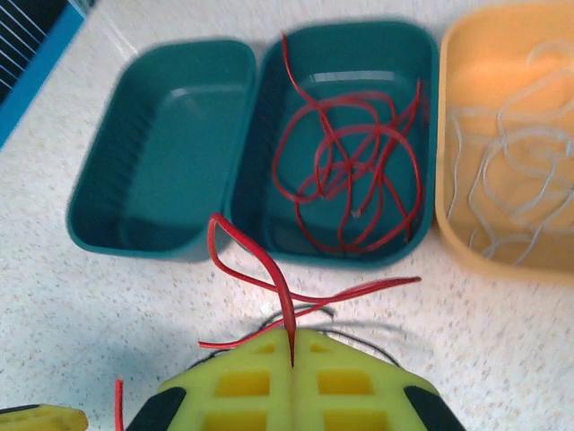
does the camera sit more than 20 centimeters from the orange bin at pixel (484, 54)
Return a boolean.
True
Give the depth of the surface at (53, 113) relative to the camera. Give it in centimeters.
I'd estimate 49.7 centimeters.
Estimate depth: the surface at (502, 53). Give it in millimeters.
Its depth is about 335 millimeters.
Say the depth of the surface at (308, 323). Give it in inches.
Maybe 12.1 inches.
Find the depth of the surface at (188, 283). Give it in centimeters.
Roughly 34.8 centimeters.
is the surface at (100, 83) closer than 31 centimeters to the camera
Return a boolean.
False
